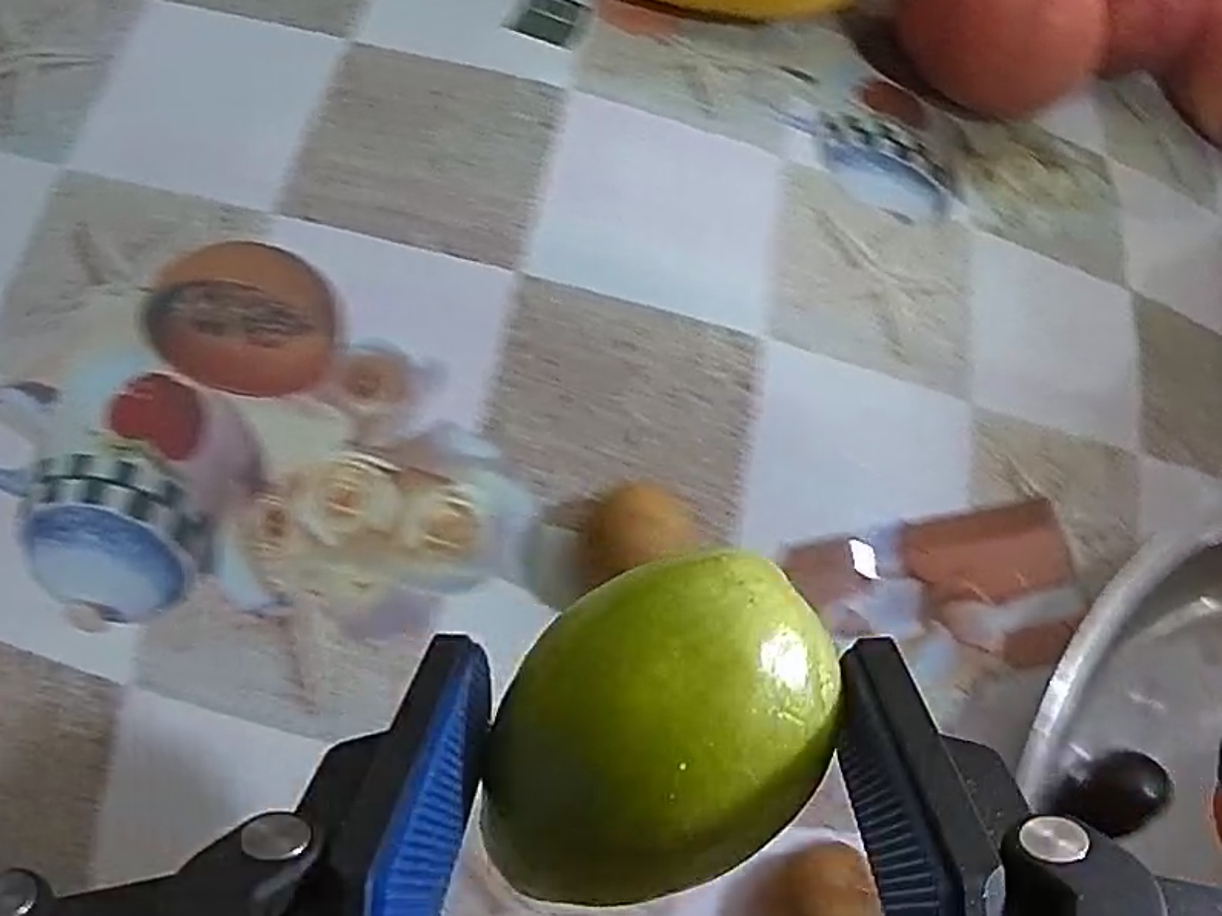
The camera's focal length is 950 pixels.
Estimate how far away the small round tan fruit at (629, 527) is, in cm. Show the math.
Physical span ~ 2.4 cm
Opposite edges: (582, 545), (686, 507)
Span in the image = sqrt((686 - 582)**2 + (545 - 507)**2) = 111 px
Distance from the camera = focal length * physical span / span in the image = 950 * 2.4 / 111 = 20.5 cm
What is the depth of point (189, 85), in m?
0.235
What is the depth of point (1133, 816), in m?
0.212
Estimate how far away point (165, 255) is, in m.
0.219
